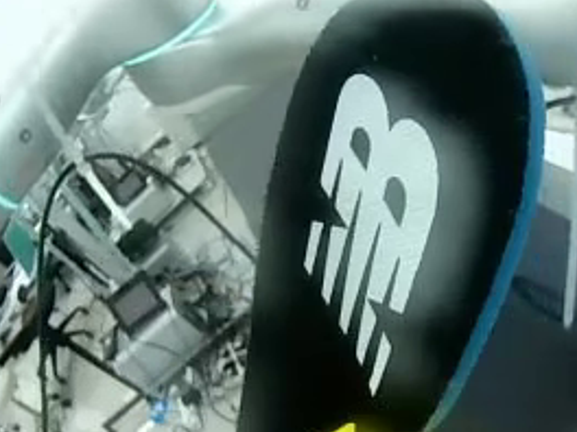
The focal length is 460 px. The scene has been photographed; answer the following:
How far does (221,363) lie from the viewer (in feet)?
6.436

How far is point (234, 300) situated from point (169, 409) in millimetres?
602

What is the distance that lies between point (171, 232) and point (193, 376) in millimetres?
1419

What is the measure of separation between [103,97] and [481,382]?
1.386 meters

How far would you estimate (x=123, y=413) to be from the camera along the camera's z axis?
2.104m

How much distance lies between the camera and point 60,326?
3.223 m

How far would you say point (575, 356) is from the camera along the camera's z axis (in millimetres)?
436

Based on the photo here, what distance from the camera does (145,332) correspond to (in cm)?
193.6

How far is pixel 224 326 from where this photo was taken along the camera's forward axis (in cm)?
202.8

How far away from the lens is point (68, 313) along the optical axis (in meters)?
3.383

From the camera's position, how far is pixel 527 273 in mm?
555

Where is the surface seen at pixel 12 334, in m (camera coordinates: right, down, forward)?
(-1.272, 0.485, 1.765)

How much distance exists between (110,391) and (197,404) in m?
0.842

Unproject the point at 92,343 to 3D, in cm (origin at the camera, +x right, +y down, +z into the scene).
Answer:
(-137.0, 82.5, 288.5)

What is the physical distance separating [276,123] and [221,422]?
119.4 cm

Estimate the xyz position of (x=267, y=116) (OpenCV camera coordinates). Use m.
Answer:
(-0.075, -0.329, 1.514)

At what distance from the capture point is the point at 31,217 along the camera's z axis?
72.82 inches
